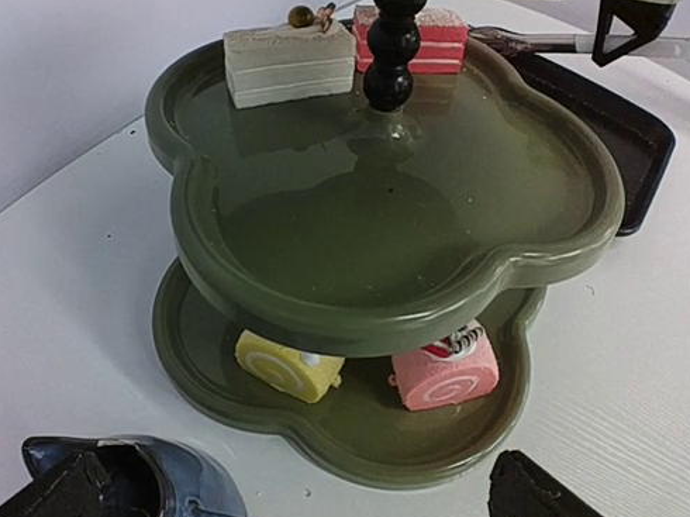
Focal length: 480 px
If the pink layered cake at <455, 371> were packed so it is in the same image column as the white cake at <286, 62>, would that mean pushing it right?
no

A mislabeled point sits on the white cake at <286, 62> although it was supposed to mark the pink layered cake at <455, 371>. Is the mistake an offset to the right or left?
left

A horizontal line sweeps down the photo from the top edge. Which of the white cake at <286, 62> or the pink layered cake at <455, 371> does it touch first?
the white cake

